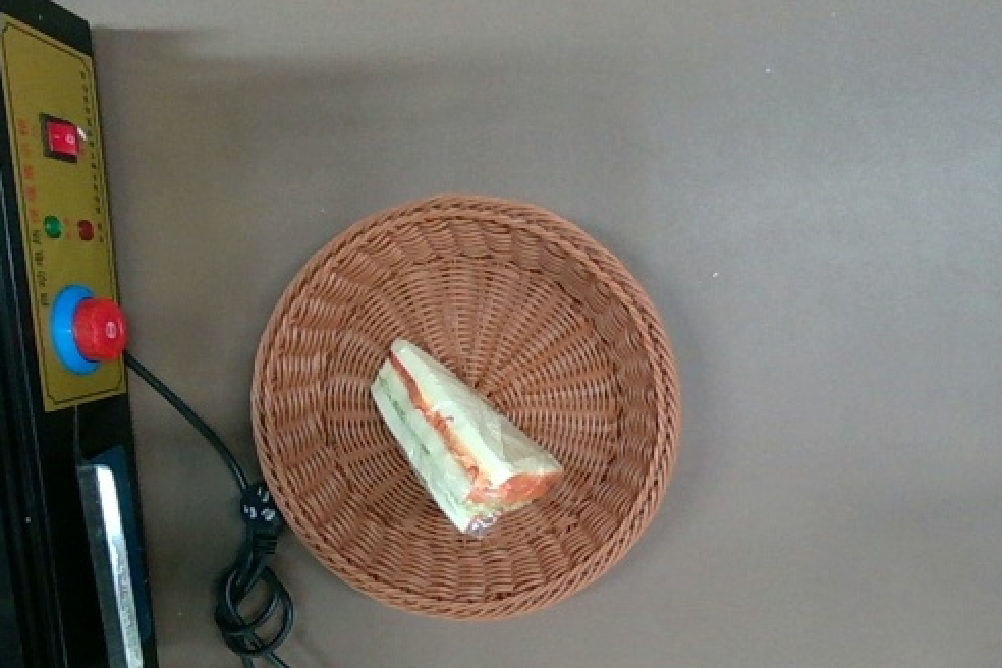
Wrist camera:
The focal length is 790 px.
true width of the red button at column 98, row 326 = 0.033 meters
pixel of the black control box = column 7, row 355
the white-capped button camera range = not in this picture
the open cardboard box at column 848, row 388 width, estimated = not found
